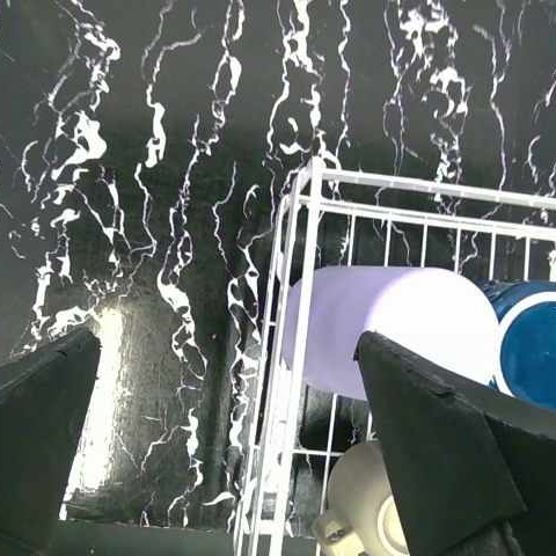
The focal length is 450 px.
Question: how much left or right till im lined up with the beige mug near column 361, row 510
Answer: Right by 75 mm.

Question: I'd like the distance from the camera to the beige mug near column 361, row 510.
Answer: About 260 mm.

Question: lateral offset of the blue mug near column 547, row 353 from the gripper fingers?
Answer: Right by 167 mm.

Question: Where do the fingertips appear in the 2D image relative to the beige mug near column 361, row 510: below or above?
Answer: Above.

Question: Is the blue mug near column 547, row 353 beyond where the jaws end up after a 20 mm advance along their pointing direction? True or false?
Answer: True.

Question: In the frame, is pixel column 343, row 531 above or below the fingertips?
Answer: Below.

